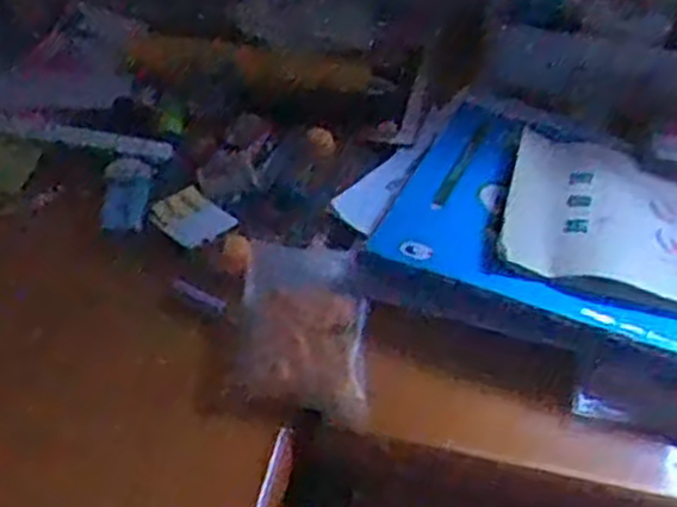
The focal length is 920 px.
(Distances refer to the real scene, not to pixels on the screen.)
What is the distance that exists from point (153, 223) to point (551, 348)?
0.229 meters

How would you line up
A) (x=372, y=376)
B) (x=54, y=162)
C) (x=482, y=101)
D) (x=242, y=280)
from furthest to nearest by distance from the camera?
(x=482, y=101) → (x=54, y=162) → (x=242, y=280) → (x=372, y=376)

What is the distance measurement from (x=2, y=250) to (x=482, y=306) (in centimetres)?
26.9

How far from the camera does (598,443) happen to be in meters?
0.442

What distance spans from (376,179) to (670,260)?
177 millimetres

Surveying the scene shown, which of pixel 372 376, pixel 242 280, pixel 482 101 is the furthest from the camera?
pixel 482 101

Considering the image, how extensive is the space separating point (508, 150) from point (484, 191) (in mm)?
38

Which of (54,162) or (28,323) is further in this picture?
(54,162)

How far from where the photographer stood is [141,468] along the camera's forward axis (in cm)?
47.4

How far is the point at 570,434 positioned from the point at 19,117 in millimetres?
377

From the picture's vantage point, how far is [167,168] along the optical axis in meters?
0.548

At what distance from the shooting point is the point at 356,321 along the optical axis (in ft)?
1.536

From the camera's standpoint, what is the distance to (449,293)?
0.476m

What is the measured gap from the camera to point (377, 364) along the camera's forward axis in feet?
1.483

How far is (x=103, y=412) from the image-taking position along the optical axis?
472 mm

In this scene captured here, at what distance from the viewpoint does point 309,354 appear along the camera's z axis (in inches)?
17.85

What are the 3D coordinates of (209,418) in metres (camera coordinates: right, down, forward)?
(-0.065, 0.082, 0.457)

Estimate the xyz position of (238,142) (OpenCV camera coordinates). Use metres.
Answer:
(-0.063, -0.071, 0.581)

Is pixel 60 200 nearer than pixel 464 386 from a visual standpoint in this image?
No

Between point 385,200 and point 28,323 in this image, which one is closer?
point 28,323

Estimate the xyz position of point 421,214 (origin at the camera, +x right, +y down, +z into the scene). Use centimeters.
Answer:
(4.7, -2.2, 52.8)

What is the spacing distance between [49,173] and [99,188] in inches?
1.41

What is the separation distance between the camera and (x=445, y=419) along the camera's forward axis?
438 mm
